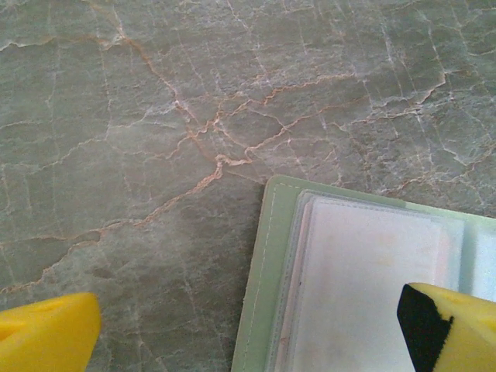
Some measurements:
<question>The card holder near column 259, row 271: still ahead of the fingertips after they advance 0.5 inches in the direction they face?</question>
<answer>yes</answer>
